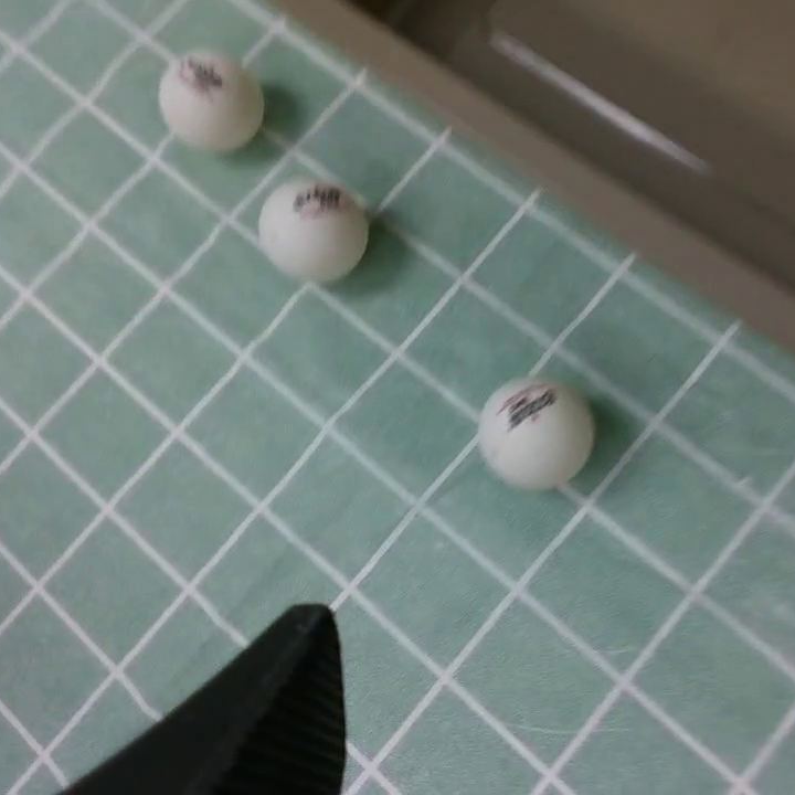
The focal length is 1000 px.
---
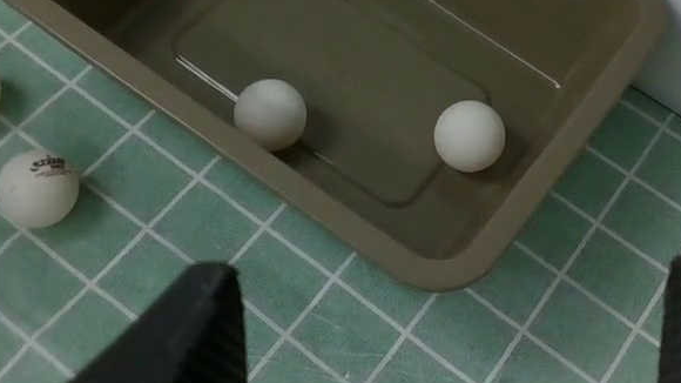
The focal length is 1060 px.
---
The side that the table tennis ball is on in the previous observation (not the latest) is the right.
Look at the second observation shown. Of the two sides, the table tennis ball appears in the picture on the right.
